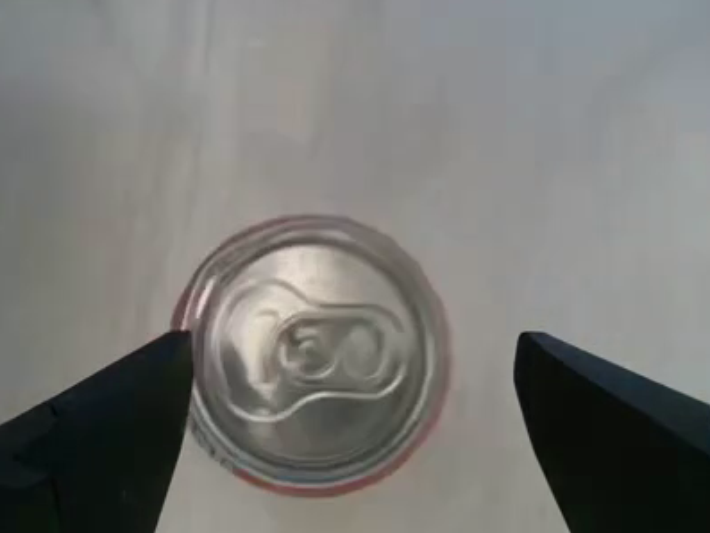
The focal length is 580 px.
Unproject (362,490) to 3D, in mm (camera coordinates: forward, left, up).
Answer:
(231, -2, -88)

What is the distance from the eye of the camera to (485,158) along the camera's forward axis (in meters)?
0.260

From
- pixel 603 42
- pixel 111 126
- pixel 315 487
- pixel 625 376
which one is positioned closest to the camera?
pixel 625 376

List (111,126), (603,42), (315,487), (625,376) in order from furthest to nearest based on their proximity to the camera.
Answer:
(603,42)
(111,126)
(315,487)
(625,376)

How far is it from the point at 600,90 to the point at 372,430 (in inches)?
7.06

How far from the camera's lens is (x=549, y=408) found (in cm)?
9.6

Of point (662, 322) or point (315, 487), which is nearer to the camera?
point (315, 487)

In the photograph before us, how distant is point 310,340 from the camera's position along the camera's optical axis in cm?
22.6

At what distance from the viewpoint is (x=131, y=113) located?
0.250 metres

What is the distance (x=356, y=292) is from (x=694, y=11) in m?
0.203

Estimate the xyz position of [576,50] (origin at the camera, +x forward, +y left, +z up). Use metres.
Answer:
(0.273, -0.098, 0.097)

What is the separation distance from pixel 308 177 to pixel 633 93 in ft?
0.489

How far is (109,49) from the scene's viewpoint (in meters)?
0.254

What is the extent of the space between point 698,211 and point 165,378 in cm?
25.0

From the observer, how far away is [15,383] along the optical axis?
22.5 cm

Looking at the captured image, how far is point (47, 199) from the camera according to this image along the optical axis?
0.239 metres

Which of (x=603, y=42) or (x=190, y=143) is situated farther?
(x=603, y=42)

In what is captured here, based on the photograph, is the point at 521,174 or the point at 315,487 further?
the point at 521,174

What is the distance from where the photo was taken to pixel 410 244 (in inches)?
9.83

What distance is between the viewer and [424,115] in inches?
10.27

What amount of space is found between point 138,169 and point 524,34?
0.184 meters

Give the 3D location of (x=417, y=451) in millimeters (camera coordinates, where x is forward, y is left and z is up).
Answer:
(235, -24, -73)

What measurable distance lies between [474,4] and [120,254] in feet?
0.644
